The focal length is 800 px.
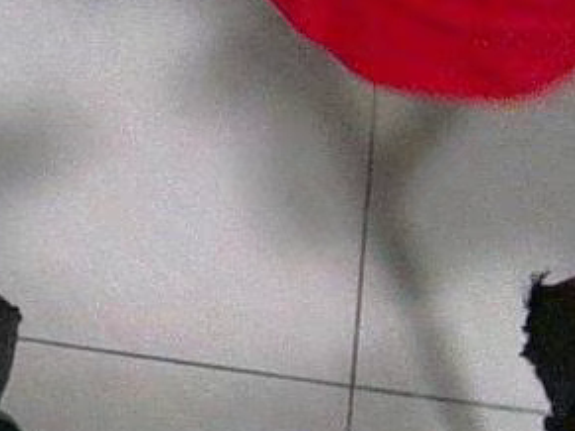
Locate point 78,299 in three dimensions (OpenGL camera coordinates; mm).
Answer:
(-173, -69, -637)

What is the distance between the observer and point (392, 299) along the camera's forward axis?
709 millimetres

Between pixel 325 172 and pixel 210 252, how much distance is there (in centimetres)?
12.8

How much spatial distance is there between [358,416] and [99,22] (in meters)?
0.408

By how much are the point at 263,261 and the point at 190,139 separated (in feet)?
0.408

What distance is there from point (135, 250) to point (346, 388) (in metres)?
0.214

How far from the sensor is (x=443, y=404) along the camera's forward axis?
2.289ft

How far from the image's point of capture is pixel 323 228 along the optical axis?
708 millimetres

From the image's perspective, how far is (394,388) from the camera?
0.691 metres

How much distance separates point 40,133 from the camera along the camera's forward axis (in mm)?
659

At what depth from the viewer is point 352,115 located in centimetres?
73.9

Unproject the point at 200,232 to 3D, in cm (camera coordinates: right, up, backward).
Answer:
(-7.7, -1.5, -67.8)

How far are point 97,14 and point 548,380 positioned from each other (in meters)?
0.661

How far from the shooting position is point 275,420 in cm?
66.0

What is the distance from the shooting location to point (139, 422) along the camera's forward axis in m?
0.631

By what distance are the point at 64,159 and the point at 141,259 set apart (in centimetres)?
10.7

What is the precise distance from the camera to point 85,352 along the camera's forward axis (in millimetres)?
632

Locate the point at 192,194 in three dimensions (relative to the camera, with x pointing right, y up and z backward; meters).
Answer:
(-0.084, 0.017, -0.683)
